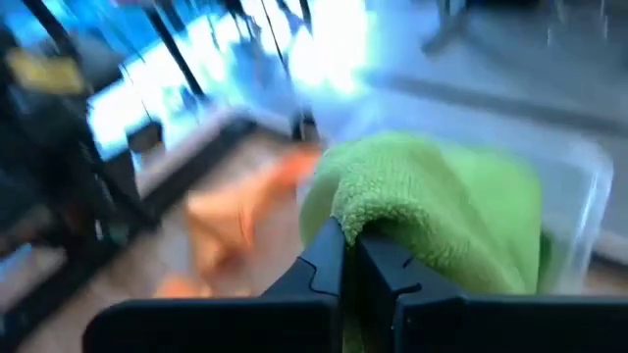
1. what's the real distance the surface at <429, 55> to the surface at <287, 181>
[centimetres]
Approx. 202.8 centimetres
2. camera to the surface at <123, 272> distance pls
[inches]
Approx. 20.1 inches
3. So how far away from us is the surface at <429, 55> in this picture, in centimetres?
Approx. 219.5 centimetres
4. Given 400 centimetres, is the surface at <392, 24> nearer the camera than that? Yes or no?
Yes
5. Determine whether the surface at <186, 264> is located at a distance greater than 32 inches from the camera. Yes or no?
No
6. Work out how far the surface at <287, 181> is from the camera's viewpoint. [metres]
Approx. 0.541 metres
